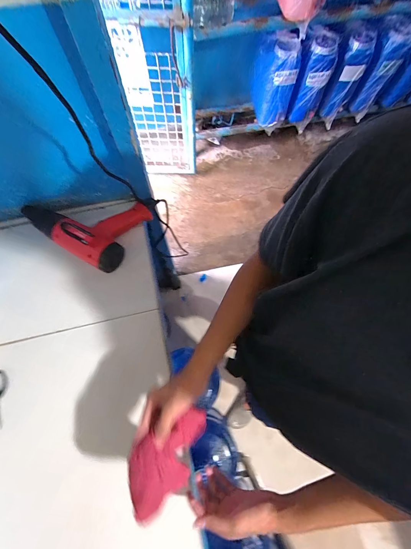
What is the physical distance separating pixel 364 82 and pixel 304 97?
0.326 m

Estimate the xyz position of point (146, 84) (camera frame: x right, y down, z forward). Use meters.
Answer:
(-0.267, -0.861, 1.160)

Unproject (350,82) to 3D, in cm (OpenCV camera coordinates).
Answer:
(77.9, -103.0, 137.4)

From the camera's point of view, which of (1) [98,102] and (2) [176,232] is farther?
(2) [176,232]

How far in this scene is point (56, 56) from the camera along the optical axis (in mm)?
359

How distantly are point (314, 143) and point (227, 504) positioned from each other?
2.057 meters

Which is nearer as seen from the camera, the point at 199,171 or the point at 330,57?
the point at 330,57

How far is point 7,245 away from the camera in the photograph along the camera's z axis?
0.604 meters

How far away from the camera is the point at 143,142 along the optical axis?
57.80 inches

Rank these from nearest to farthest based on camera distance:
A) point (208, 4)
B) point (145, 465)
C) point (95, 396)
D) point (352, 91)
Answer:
point (145, 465) → point (95, 396) → point (208, 4) → point (352, 91)

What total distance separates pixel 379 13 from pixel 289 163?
72.7 cm

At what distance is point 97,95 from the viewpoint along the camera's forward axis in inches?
15.42

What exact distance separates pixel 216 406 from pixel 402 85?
1970mm

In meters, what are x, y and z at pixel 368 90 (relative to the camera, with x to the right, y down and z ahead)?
(0.911, -1.027, 1.434)

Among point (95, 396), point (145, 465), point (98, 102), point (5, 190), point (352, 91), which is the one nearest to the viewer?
point (145, 465)

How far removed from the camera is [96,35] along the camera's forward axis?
1.068 feet

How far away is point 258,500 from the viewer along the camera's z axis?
40.0 cm

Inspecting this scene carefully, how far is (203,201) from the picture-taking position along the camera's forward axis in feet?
5.391

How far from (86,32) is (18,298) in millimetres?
527

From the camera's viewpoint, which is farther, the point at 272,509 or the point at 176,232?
the point at 176,232

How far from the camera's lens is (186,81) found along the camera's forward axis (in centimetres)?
113.7

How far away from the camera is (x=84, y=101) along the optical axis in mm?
424

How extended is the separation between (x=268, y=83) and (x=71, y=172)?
126.6cm
